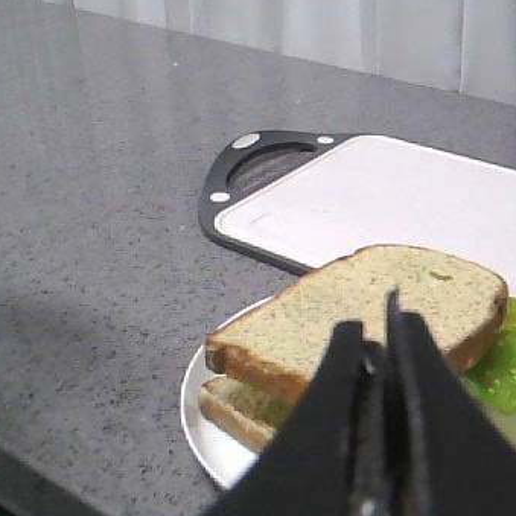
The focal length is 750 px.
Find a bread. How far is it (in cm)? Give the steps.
Location: (271, 350)
Opposite edges: (205, 345), (505, 293)
Apparent size = sqrt((505 - 205)**2 + (345 - 293)**2) = 304 px
Real size ~ 15.6 cm
Depth = focal length * real size / apparent size = 750 * 15.6 / 304 = 38.5 cm
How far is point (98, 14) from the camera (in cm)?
117.8
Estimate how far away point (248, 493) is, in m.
0.070
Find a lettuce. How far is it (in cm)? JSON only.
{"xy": [515, 370], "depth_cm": 37.5}
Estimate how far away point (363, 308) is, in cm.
38.9
